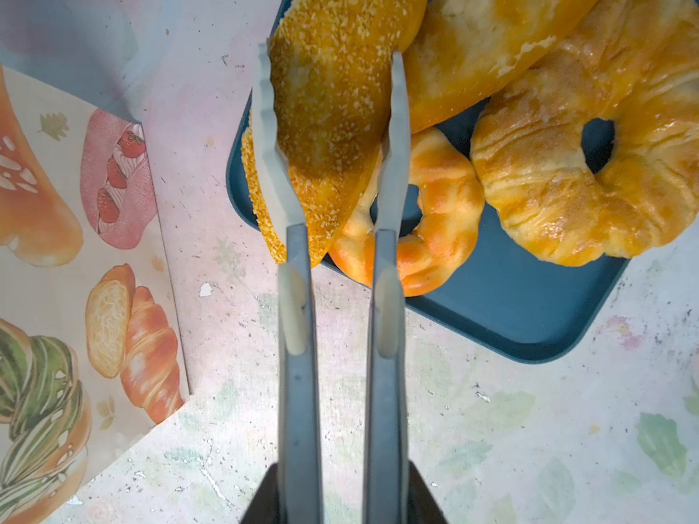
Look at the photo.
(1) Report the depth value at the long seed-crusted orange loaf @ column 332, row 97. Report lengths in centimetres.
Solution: about 13.8 cm
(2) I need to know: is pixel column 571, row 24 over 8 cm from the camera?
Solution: yes
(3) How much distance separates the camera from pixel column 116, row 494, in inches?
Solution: about 11.6 in
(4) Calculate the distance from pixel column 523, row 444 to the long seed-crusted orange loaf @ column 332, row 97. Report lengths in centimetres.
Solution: about 26.5 cm
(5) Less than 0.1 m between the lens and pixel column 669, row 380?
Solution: no
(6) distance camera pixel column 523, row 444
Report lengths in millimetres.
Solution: about 258 mm
